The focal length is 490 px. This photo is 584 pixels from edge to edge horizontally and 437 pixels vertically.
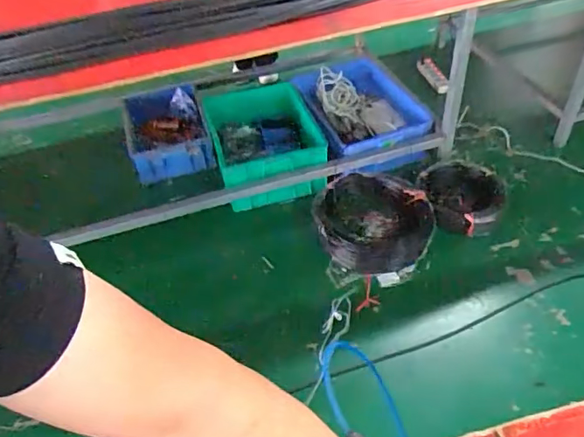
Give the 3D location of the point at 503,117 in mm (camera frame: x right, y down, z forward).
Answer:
(956, -457, 2230)

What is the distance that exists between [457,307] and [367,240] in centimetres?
37.5

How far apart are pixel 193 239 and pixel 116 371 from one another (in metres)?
1.443

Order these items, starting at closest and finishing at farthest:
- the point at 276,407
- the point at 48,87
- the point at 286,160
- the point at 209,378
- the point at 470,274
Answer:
the point at 209,378, the point at 276,407, the point at 48,87, the point at 470,274, the point at 286,160

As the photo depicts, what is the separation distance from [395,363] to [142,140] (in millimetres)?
1358

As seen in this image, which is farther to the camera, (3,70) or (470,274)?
(470,274)

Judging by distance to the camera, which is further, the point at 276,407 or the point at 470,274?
the point at 470,274

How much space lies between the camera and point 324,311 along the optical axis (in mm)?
1579

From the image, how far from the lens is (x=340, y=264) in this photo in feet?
5.491

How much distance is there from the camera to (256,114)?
215.2cm

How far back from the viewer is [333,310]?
1.566 meters

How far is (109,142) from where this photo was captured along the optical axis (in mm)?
2004

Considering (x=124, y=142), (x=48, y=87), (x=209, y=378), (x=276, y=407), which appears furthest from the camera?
(x=124, y=142)

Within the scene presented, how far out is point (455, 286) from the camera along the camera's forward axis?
1594mm

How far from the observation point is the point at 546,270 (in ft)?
5.230

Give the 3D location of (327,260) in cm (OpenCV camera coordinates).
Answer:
(12.2, 14.3, 168.9)

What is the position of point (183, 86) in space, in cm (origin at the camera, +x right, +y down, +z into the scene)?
(-49.4, -59.7, 223.4)

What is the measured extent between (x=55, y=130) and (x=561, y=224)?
6.360 ft

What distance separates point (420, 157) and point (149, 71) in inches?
42.55

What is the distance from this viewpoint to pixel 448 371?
55.10 inches

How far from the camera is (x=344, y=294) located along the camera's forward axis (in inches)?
63.23

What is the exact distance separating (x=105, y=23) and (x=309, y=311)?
1043 millimetres

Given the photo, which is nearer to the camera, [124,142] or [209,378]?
[209,378]
